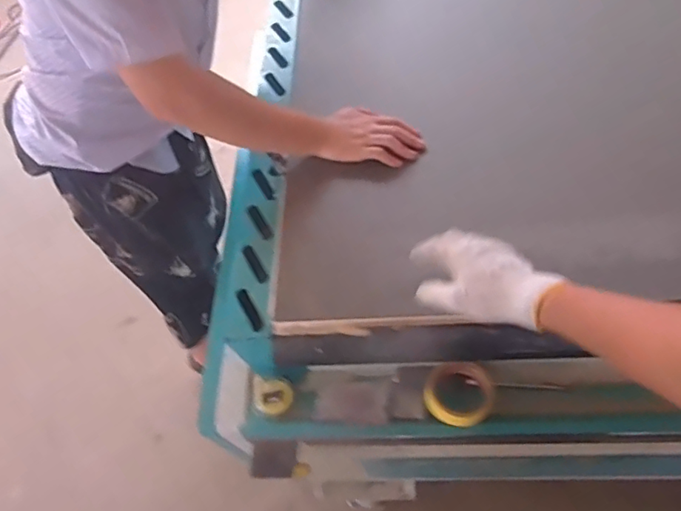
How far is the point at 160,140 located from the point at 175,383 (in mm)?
881

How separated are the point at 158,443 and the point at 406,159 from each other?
3.833 feet

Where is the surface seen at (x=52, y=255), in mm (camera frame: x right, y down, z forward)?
(-1030, -1, 1900)

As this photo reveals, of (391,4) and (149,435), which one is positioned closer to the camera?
(391,4)

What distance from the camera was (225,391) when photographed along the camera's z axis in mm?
858

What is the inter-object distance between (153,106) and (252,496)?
109.9cm

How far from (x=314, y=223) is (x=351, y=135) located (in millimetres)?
148

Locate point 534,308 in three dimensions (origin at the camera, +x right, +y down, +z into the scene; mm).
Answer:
(195, 53, 533)

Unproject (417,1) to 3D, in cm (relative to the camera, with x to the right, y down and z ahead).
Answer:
(15.2, -50.4, 105.5)

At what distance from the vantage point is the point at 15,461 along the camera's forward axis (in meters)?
1.698

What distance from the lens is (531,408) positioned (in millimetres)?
792

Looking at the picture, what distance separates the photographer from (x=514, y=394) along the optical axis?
0.790 m

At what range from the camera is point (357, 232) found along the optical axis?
0.815m

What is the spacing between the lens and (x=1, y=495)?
1662mm

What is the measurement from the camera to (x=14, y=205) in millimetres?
1941

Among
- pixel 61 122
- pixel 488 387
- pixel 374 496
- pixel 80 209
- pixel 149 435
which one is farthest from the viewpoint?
pixel 149 435

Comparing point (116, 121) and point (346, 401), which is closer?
point (346, 401)

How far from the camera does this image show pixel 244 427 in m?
0.809

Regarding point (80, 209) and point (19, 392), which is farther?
point (19, 392)

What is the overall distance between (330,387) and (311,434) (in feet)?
0.246

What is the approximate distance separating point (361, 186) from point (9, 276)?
1607 millimetres

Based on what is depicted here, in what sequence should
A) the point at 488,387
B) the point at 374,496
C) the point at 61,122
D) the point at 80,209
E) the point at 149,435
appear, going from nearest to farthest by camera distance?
the point at 488,387 < the point at 61,122 < the point at 80,209 < the point at 374,496 < the point at 149,435

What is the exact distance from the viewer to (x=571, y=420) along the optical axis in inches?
31.33
